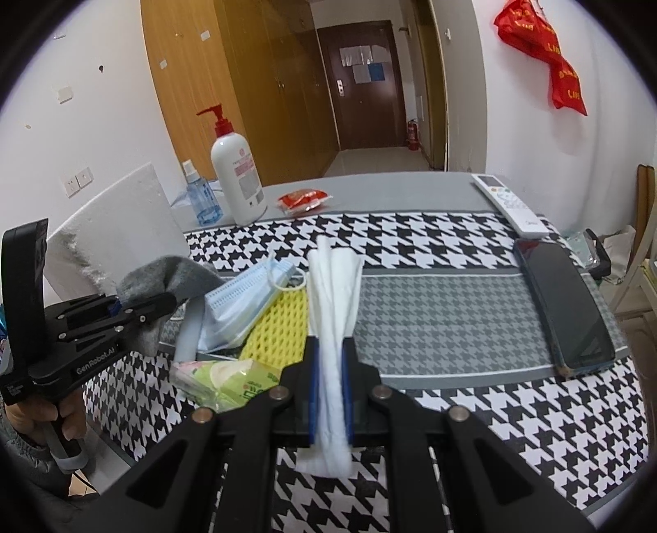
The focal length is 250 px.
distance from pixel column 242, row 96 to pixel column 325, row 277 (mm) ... 1530
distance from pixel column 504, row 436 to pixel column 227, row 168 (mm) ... 421
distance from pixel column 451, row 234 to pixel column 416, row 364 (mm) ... 174
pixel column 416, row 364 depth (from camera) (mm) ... 165
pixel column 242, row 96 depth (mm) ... 1112
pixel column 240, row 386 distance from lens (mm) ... 131
